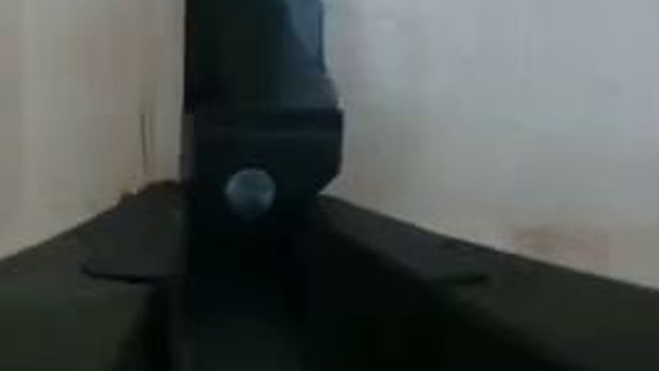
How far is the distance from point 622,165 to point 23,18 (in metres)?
0.080

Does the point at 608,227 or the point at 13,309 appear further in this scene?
the point at 608,227

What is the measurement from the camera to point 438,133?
0.359 feet

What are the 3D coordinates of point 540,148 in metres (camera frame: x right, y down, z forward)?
(0.027, -0.005, 0.113)

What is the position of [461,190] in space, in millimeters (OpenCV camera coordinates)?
(16, 0, 112)

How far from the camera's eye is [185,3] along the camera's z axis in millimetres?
98

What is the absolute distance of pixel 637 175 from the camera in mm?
117

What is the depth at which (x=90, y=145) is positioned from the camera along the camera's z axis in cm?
9.9

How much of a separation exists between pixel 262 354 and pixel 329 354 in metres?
0.014

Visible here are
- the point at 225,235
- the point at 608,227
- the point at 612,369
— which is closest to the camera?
the point at 612,369

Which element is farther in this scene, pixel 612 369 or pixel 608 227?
pixel 608 227

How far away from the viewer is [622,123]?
114 millimetres

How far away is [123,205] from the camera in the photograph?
0.087 meters

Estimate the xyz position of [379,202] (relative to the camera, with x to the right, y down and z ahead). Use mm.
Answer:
(6, 2, 110)

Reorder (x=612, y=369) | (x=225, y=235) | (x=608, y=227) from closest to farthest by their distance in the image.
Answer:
(x=612, y=369)
(x=225, y=235)
(x=608, y=227)

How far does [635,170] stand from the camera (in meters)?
0.117

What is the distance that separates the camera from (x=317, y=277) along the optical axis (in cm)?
8.9

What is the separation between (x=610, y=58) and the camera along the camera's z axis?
0.366 feet
